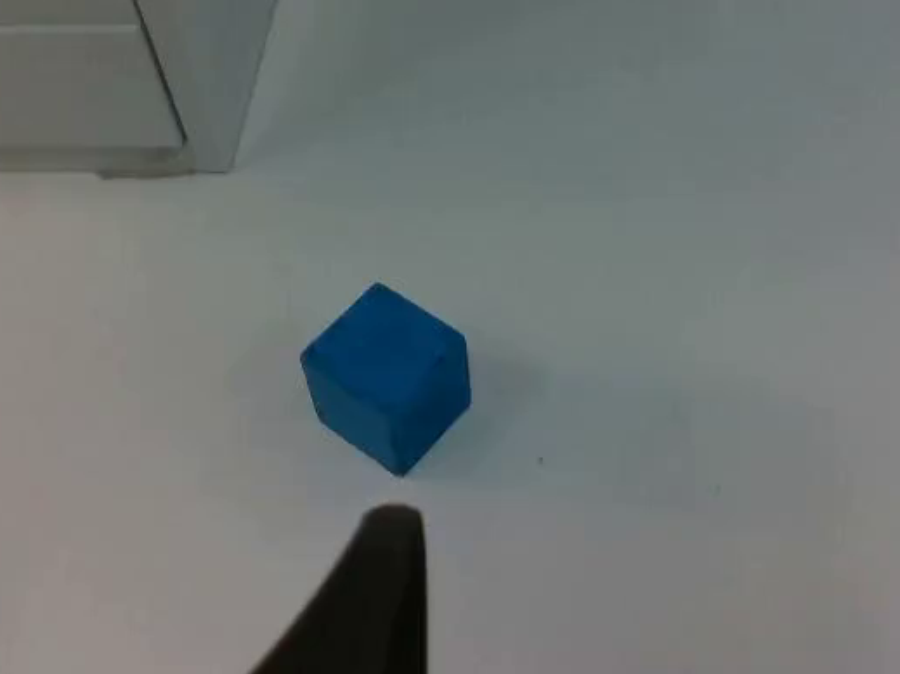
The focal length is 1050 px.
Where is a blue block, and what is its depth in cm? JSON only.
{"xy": [387, 371], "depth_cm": 42.7}
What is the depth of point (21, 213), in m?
0.58
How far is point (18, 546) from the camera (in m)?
0.45
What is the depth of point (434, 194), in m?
0.57
